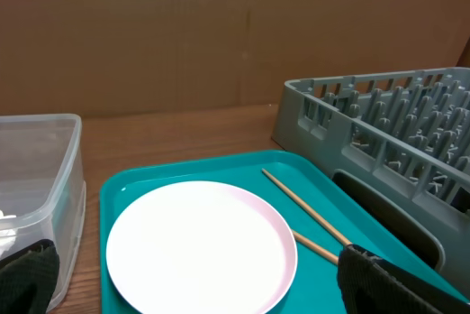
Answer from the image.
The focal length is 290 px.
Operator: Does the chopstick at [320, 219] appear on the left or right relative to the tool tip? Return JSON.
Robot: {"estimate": "right"}
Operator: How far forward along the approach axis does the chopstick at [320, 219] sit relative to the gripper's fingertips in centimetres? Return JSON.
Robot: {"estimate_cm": 20.6}
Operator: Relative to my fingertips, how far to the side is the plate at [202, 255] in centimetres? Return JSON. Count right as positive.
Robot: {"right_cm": 0.3}
